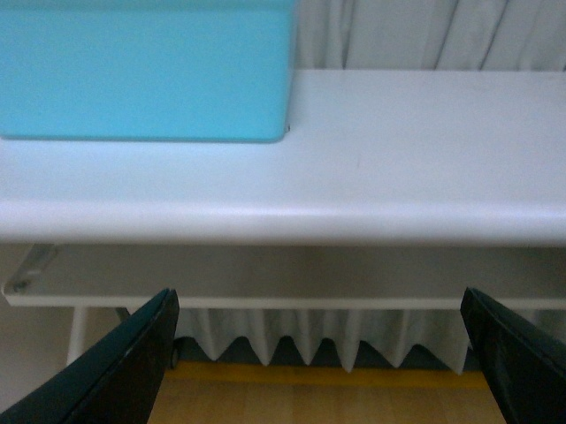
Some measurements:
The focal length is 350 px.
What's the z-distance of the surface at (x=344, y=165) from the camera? 29.0 cm
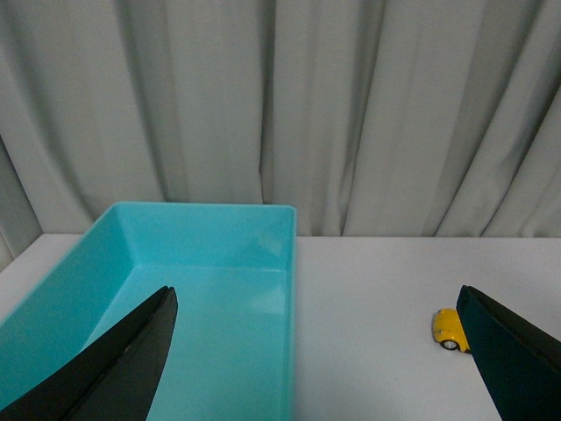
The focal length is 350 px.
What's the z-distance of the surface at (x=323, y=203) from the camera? 53.3 cm
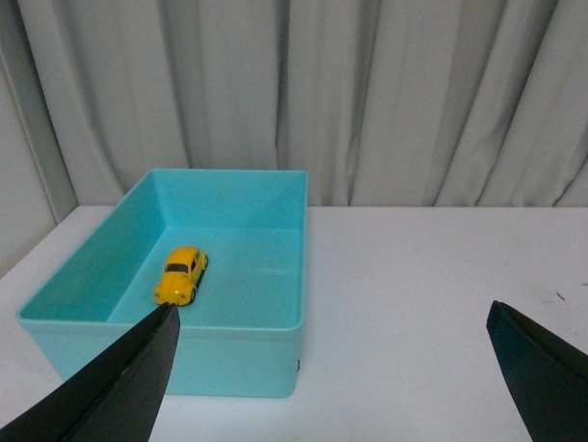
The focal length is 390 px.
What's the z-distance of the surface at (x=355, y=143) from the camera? 61.0 cm
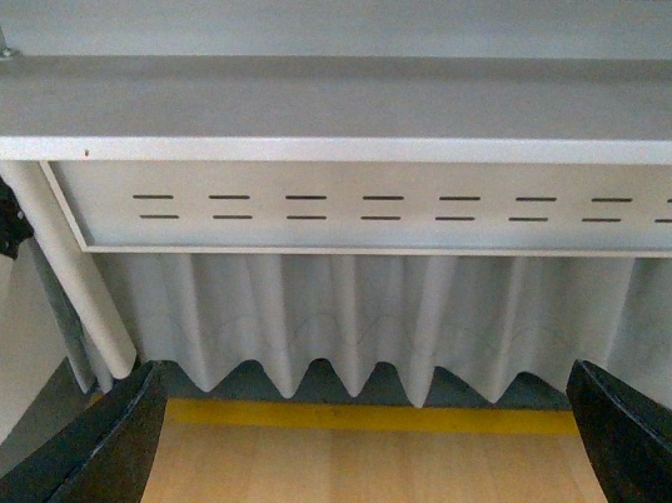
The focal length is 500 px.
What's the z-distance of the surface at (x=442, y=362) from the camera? 81.6 cm
